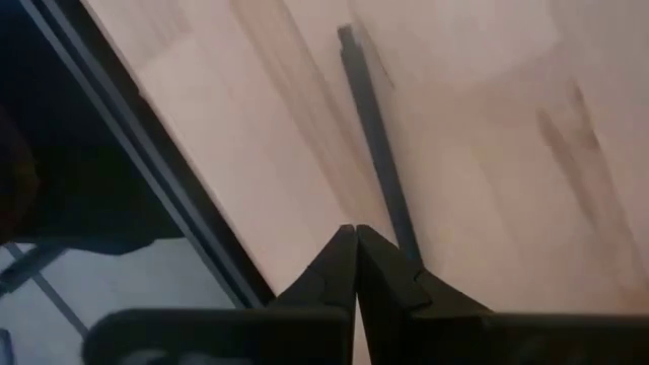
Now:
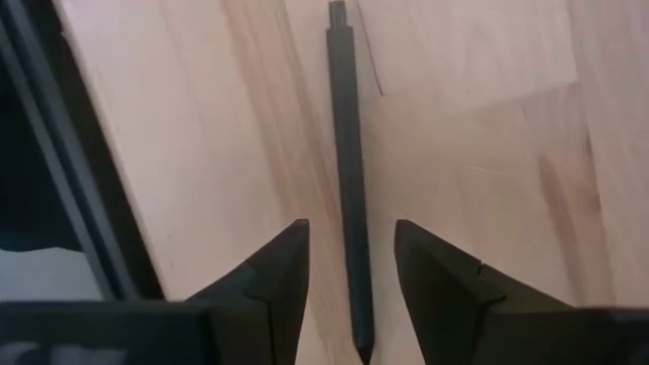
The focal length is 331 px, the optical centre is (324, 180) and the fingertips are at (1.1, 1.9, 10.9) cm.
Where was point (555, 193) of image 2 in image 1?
[555, 137]
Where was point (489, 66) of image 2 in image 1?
[480, 47]
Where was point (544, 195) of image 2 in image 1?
[547, 142]
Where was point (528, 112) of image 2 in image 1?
[521, 78]
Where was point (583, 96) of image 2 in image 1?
[567, 55]
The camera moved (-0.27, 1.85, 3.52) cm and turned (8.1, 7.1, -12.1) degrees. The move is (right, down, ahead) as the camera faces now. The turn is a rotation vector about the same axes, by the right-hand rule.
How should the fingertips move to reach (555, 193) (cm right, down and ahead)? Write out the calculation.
In image 1: (555, 137)
Lens distortion: small
Without the rotation = (555, 137) rotated by (-8.1, -7.1, 12.1) degrees = (498, 227)
Disparity in x = 498 - 555 = -57 px
Pixels from centre = 498 - 324 = 174 px
Depth = (focal length × move right - pixels from centre × move ahead) / disparity = (331 × (-0.27) - 174 × 3.52) / (-57) = (-89.37 - 612.48) / (-57) = -701.85 / (-57) = 12.3 cm
Right of the camera = (x - centre x) × depth / focal length = (555 - 324) × 12.3 / 331 = 8.6 cm
Down from the camera = (y - centre y) × depth / focal length = (193 - 180) × 12.3 / 331 = 0.5 cm
Offset = (right, down, depth) - fingertips = (8.6, 0.5, 12.3) - (1.1, 1.9, 10.9) = (7.5, -1.4, 1.4) cm
Between the fingers? no
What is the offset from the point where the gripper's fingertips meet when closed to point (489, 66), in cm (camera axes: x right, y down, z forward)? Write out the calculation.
In image 1: (480, 47)
Lens distortion: small
Without the rotation = (480, 47) rotated by (-8.1, -7.1, 12.1) degrees = (445, 132)
Disparity in y = 132 - 66 = 66 px
Pixels from centre = 132 - 180 = -48 px
Depth = (focal length × move down - pixels from centre × move ahead) / disparity = (331 × 1.85 - (-48) × 3.52) / 66 = (612.35 - (-168.96)) / 66 = 781.31 / 66 = 11.8 cm
Right of the camera = (x - centre x) × depth / focal length = (489 - 324) × 11.8 / 331 = 5.9 cm
Down from the camera = (y - centre y) × depth / focal length = (66 - 180) × 11.8 / 331 = -4.1 cm
Offset = (right, down, depth) - fingertips = (5.9, -4.1, 11.8) - (1.1, 1.9, 10.9) = (4.8, -6.0, 0.9) cm
Between the fingers? no
